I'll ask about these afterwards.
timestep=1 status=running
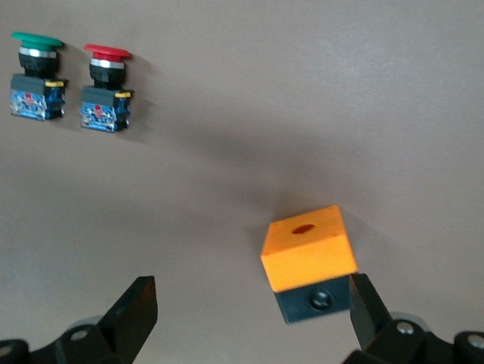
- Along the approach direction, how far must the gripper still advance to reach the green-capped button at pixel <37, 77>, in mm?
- The gripper's remaining advance to be level with the green-capped button at pixel <37, 77> is 160 mm.
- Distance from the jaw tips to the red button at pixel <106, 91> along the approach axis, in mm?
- Projected onto the approach axis, the distance from the fingertips to the red button at pixel <106, 91> comes to 152 mm.
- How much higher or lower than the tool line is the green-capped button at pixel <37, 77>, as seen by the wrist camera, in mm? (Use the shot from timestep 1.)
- In the gripper's frame, the green-capped button at pixel <37, 77>'s up/down displacement from the approach line is 119 mm up.
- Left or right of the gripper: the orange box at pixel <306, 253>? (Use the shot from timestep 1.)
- The lateral correction needed for the orange box at pixel <306, 253> is to the right.
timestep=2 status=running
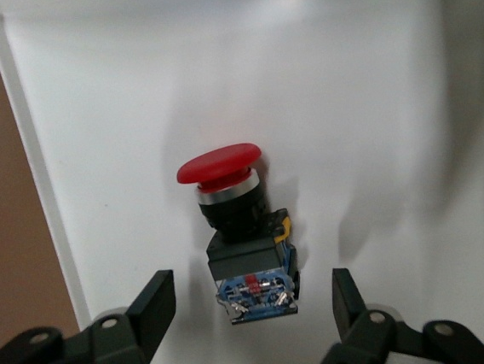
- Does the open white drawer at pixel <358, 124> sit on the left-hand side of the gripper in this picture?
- no
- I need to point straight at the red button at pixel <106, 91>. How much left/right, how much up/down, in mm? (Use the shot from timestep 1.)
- Centering the claw on the red button at pixel <106, 91> means moving it 142 mm left and 107 mm up.
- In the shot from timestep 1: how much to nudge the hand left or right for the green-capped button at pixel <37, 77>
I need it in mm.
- The sideways correction needed to align the end effector with the green-capped button at pixel <37, 77> is 211 mm left.
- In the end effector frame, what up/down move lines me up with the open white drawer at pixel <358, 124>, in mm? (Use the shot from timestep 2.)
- In the tool frame, the up-or-down offset from the tool line to the open white drawer at pixel <358, 124> is 77 mm up.
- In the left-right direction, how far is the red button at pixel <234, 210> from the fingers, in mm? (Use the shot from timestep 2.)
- The horizontal offset in the image from the tool tip to the red button at pixel <234, 210> is 6 mm left.
